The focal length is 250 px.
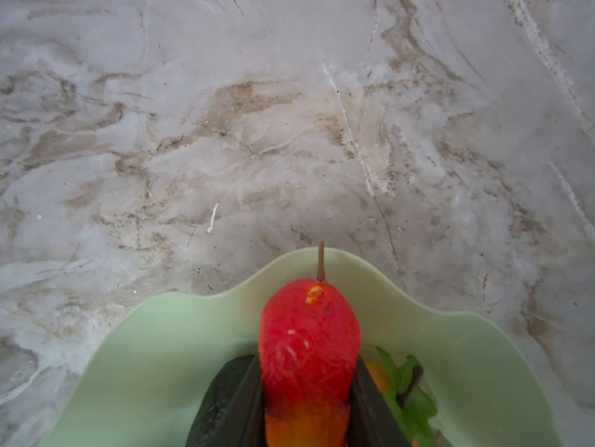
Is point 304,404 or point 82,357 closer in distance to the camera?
point 304,404

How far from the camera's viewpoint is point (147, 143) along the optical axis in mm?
165

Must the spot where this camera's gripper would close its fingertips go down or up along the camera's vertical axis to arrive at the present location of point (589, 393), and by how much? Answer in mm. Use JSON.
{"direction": "down", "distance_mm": 49}

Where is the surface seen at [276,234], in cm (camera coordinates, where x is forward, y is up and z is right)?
(16.0, -0.6, -1.3)

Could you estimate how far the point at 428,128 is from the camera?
0.158 m

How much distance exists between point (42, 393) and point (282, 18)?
0.269m

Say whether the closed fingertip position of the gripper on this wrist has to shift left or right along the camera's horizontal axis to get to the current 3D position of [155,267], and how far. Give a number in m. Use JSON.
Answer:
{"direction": "left", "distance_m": 0.092}

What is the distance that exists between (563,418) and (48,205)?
34.7 cm

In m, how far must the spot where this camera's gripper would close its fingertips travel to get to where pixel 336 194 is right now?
0.096

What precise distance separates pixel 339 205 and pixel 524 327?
136mm

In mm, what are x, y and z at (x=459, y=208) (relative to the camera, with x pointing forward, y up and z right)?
(156, 9, 104)

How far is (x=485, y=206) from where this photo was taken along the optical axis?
15.5 centimetres

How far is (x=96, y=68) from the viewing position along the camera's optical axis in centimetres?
16.8

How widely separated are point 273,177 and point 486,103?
14.7cm

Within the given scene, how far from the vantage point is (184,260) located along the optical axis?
0.161m

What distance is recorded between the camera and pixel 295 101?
0.163 meters

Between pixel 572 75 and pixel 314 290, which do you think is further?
pixel 572 75

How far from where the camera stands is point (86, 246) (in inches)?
6.46

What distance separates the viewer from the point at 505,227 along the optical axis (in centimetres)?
15.4

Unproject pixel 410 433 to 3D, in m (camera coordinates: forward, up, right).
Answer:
(0.110, -0.087, 0.051)

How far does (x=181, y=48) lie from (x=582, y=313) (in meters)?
0.303

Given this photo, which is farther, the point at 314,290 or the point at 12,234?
the point at 12,234

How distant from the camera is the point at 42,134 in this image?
0.168 meters

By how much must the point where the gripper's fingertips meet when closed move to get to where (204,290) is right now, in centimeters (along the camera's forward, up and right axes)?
(6.6, 1.0, -6.1)

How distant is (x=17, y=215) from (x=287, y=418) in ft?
0.677
